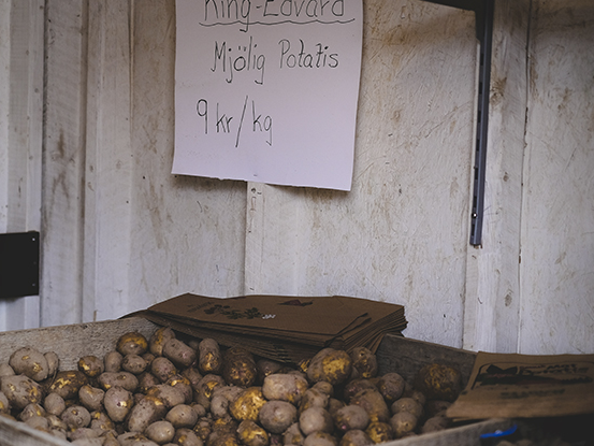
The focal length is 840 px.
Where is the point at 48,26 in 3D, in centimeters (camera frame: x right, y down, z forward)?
(-118, -93, 398)

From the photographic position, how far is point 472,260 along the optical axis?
2.73m

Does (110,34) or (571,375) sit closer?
(571,375)

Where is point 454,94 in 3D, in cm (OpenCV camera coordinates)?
(53, -43, 285)

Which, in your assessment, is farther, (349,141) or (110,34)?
(110,34)

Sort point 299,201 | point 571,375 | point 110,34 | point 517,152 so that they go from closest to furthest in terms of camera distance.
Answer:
point 571,375, point 517,152, point 299,201, point 110,34

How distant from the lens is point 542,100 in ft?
8.77

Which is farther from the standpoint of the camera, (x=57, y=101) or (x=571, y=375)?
(x=57, y=101)

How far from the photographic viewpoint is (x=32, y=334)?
9.64 feet

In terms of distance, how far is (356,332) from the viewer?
2.73 metres

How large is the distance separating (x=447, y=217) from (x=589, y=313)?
561 mm

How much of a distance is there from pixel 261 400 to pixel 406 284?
0.80 m

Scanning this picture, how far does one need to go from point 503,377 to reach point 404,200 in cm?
88

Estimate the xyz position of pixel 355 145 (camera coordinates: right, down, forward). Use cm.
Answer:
(21, -29, 314)

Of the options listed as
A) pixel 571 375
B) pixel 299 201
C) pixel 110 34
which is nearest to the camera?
pixel 571 375

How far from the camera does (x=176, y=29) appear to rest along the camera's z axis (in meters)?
3.66

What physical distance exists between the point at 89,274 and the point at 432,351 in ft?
6.40

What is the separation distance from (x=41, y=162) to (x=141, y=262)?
68cm

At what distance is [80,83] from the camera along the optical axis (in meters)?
4.02

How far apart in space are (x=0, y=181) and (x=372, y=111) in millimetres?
1955

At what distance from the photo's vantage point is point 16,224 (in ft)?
13.2

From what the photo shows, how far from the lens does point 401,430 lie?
2.22 meters

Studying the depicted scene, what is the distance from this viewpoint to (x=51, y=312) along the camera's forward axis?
4068 millimetres
